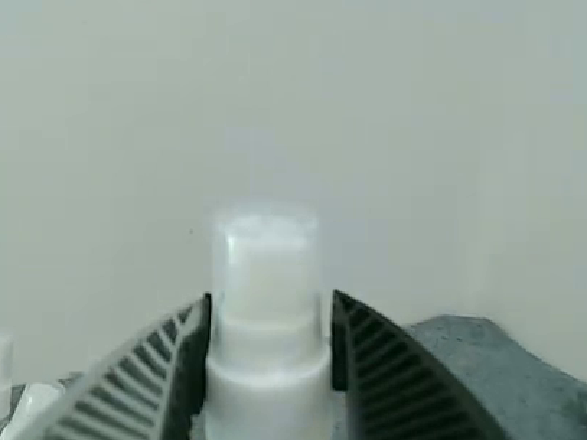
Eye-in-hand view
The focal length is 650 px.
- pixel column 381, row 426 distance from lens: 3.6 inches
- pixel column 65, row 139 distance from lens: 21.6 inches
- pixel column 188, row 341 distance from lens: 4.5 inches
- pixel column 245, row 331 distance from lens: 4.6 inches
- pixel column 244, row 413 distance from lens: 4.7 inches
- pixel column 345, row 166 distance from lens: 29.7 inches
